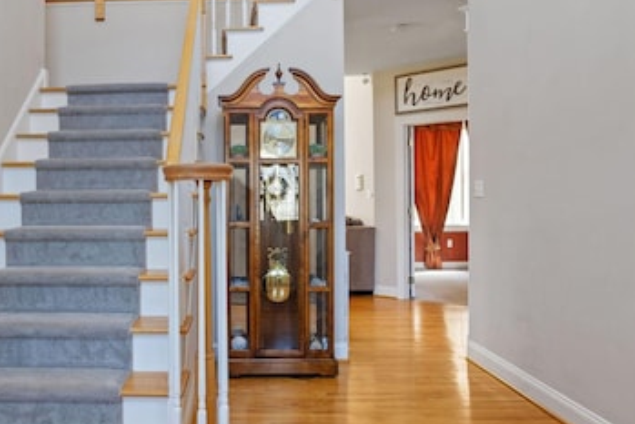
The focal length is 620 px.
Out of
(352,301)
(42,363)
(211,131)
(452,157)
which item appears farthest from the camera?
(452,157)

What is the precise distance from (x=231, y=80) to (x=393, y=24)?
1801 mm

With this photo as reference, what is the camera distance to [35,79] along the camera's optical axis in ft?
13.0

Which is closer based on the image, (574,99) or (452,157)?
(574,99)

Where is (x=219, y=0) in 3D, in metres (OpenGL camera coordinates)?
(-0.87, 1.84, -5.35)

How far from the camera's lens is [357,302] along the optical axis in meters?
6.89

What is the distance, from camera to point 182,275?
2582mm

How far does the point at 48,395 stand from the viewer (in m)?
2.18

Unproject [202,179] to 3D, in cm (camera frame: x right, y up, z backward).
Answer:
(-38, 11, -201)

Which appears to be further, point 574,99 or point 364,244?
point 364,244

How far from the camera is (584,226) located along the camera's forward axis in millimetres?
3046

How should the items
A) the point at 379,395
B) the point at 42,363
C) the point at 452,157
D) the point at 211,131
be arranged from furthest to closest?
the point at 452,157
the point at 211,131
the point at 379,395
the point at 42,363

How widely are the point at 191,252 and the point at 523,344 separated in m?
1.96

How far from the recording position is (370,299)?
716 cm

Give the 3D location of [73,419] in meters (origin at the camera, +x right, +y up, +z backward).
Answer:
(-0.91, -0.77, -2.20)

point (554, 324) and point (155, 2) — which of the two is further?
point (155, 2)

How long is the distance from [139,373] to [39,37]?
2.73 m

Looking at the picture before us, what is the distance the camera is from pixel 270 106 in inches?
157

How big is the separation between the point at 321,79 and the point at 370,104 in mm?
4088

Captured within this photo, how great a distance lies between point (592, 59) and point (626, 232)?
800mm

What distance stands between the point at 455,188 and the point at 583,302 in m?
7.46

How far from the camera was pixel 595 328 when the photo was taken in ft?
9.75

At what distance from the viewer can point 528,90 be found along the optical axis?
3603 mm
